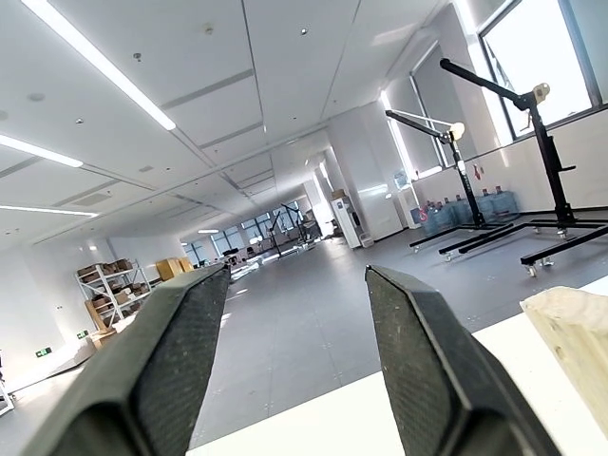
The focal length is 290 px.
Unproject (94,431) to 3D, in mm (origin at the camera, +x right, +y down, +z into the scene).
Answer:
(-37, 32, 51)

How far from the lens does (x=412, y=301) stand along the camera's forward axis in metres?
0.069

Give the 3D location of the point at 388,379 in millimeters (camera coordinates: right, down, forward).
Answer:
(24, 38, 84)

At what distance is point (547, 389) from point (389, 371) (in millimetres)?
390

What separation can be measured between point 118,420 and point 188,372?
0.061 feet

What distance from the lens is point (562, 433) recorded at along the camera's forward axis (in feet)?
0.932

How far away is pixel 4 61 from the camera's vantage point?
5.878 ft

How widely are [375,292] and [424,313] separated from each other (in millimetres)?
27

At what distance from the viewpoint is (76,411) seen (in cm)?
5.0

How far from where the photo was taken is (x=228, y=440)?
45.0 centimetres

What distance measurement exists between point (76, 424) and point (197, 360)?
29 mm

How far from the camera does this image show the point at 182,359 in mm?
68

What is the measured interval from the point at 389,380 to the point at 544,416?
0.357m

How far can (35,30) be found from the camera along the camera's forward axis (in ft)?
5.652

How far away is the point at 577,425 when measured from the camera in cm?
28.6

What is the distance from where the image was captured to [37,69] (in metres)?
1.984

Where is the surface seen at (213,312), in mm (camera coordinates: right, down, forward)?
(-27, 19, 87)
